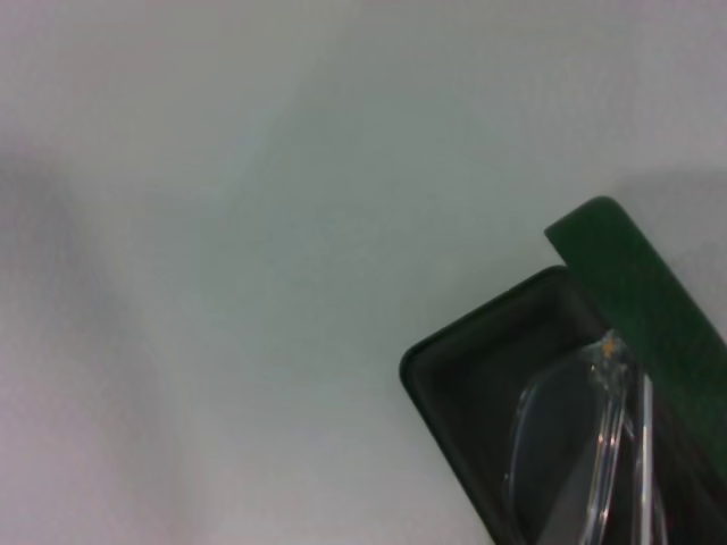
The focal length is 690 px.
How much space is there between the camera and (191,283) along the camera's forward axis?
24.3 centimetres

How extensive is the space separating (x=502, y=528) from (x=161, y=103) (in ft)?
0.63

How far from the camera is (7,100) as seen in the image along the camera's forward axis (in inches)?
10.70

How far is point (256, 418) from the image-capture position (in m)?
0.23

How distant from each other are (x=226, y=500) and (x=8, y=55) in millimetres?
196

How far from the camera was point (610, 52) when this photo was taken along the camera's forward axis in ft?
0.78

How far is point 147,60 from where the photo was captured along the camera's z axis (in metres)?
0.27

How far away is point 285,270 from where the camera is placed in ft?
0.79

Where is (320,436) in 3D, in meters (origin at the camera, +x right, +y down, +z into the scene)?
(-0.016, 0.053, 0.225)

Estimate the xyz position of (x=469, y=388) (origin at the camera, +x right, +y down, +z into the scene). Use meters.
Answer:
(0.031, 0.036, 0.217)

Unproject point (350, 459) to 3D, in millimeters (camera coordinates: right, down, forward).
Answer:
(-7, 60, 222)

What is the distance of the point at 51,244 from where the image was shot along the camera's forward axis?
25.4 cm

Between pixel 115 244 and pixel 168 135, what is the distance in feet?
0.15

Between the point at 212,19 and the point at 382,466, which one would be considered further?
the point at 212,19

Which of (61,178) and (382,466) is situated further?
(61,178)

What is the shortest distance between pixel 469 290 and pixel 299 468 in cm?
8.0

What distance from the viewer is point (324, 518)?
219 mm

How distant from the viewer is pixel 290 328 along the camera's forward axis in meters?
0.23

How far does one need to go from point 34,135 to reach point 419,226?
153mm

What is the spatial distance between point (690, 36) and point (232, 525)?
0.22 metres
